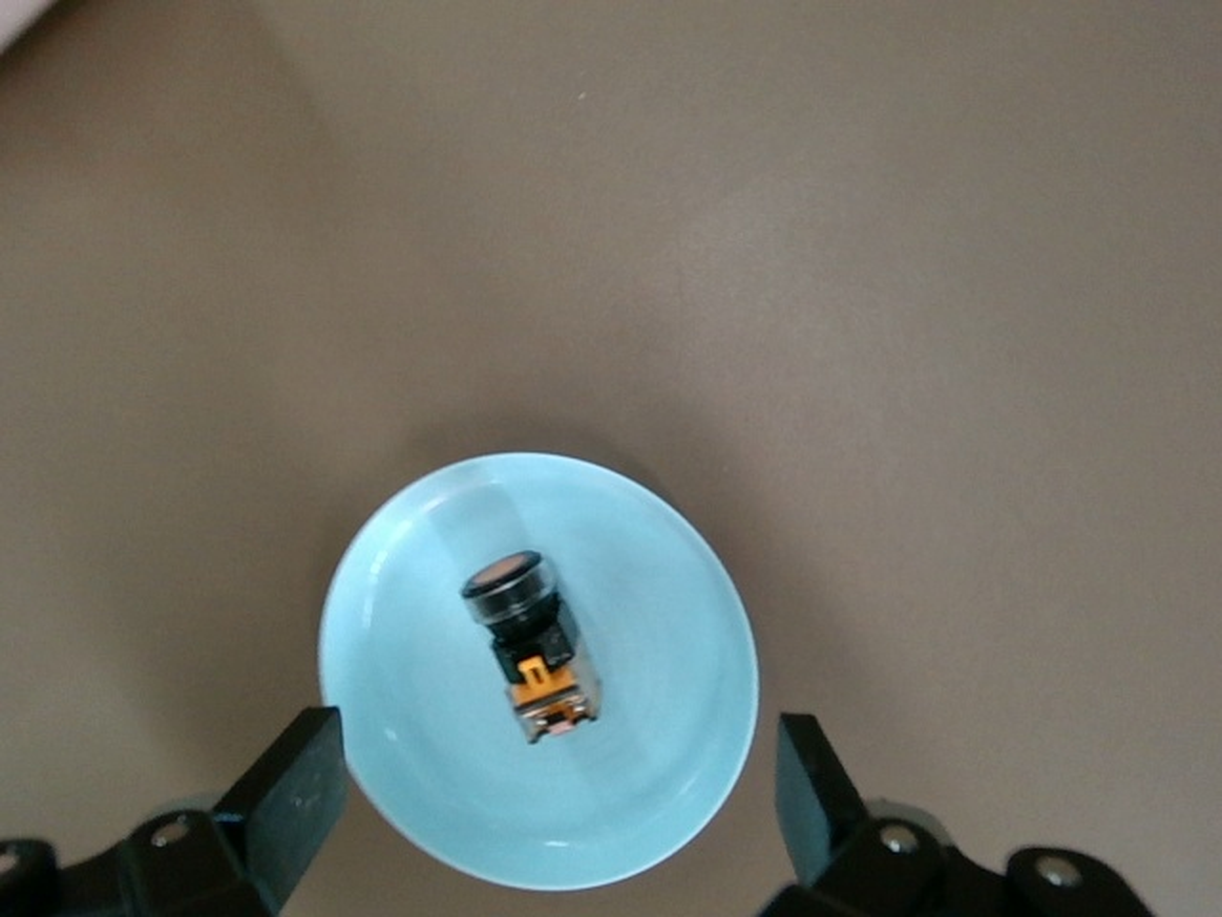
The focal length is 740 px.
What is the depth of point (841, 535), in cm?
30.5
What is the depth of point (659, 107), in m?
0.301
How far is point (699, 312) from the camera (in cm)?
30.5
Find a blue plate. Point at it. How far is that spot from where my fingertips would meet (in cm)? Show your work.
Where the fingertips would meet: pixel (567, 730), depth ~ 16.4 cm
Blue plate: pixel (579, 810), depth ~ 31.4 cm
Forward = object depth - fingertip depth = 31.4 - 16.4 = 15.0 cm
Right of the fingertips ~ -0.5 cm
Down from the fingertips ~ 8.9 cm
Distance = sqrt(forward**2 + right**2 + down**2) = sqrt(15.0**2 + (-0.5)**2 + 8.9**2) = 17.4 cm
